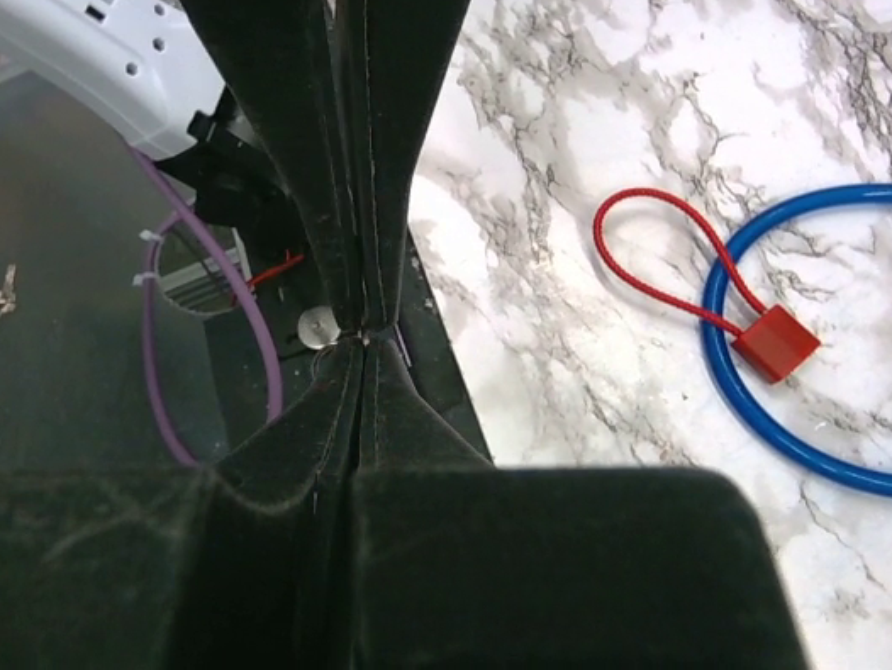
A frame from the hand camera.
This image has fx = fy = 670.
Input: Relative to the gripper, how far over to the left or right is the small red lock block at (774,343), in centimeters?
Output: Best guess: 21.2 centimeters right.
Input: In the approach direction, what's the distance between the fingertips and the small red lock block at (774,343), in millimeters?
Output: 117 millimeters.
